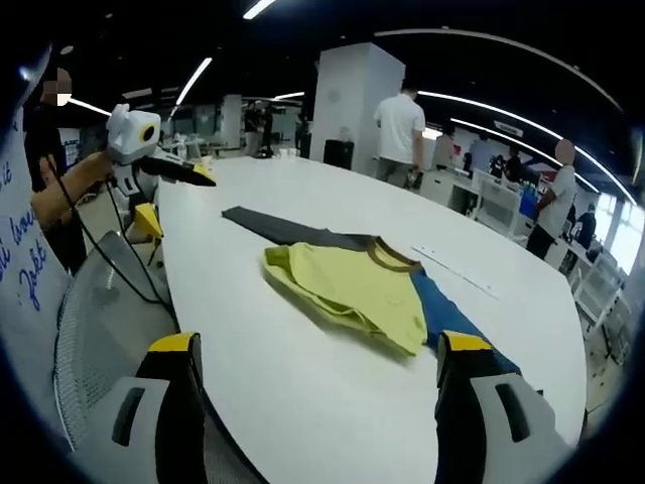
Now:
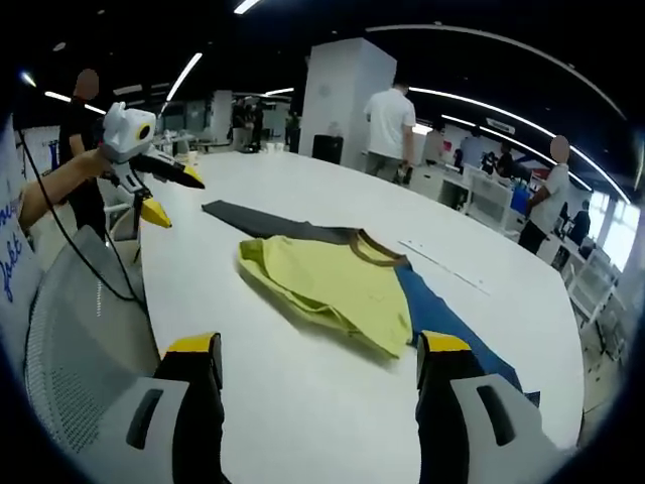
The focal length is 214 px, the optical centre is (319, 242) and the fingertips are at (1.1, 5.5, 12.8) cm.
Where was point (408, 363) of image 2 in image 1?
[425, 361]
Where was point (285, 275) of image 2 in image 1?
[310, 280]
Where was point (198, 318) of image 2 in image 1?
[226, 320]
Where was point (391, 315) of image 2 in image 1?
[407, 317]
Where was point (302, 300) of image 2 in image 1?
[328, 304]
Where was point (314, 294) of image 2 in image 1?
[338, 298]
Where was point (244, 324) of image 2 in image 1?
[271, 326]
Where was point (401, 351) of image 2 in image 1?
[418, 350]
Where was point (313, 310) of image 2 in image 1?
[339, 312]
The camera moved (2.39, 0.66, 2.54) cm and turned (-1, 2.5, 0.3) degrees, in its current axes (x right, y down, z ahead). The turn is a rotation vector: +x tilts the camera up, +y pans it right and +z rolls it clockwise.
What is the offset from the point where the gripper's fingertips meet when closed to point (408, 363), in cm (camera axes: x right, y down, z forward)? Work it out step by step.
Match in image 1: (425, 361)
Lens distortion: too large to triangulate
Depth by eye: about 24.0 cm
Right of the camera: about 12.2 cm
Down from the camera: about 16.6 cm
Offset = (right, down, depth) - fingertips = (12.2, 16.6, 24.0) - (1.1, 5.5, 12.8) = (11.1, 11.1, 11.2) cm
Would closing now pinch that exact spot? no
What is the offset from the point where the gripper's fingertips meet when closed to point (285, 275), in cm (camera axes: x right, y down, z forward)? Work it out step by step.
Match in image 1: (310, 280)
Lens distortion: small
Corrected for the turn = (310, 280) rotated by (1, -2.5, -0.3) degrees = (301, 276)
Disparity in x = 301 - 285 = 16 px
Pixels from centre = 301 - 319 = -18 px
Depth = (focal length * move right - pixels from centre * move ahead) / disparity = (214 * 2.39 - (-18) * 2.54) / 16 = (511.46 - (-45.72)) / 16 = 557.18 / 16 = 34.8 cm
Right of the camera: about -5.6 cm
Down from the camera: about 5.5 cm
Offset = (right, down, depth) - fingertips = (-5.6, 5.5, 34.8) - (1.1, 5.5, 12.8) = (-6.7, 0.0, 22.0) cm
Would closing now pinch that exact spot? no
